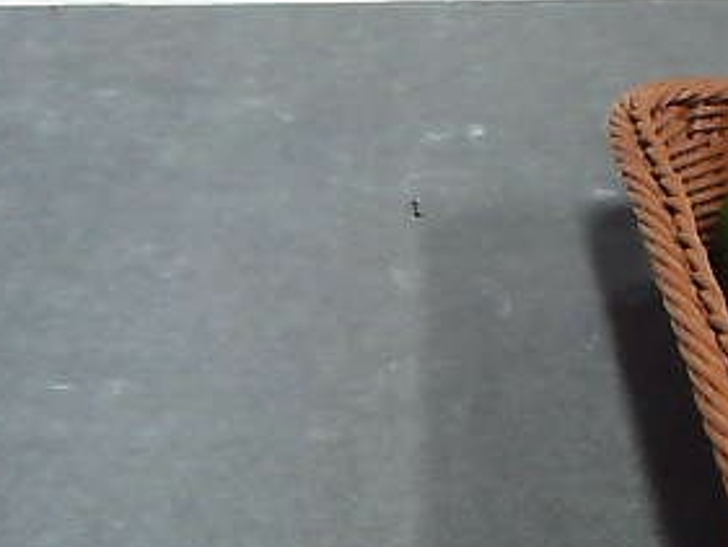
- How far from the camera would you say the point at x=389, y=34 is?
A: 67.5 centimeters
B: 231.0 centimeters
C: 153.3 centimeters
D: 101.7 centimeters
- A
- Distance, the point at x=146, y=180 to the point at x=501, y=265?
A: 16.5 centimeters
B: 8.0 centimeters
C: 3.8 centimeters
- A
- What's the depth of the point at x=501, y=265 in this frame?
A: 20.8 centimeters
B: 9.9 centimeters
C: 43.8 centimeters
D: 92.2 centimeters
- C
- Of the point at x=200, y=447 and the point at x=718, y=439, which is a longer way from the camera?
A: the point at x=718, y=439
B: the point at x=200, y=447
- B
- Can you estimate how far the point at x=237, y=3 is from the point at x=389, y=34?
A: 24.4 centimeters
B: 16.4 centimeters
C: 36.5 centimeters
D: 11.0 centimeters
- D
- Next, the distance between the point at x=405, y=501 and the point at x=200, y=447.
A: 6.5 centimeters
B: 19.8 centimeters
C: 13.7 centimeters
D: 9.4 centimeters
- A
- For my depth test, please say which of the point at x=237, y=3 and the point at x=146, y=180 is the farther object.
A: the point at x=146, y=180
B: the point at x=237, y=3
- B
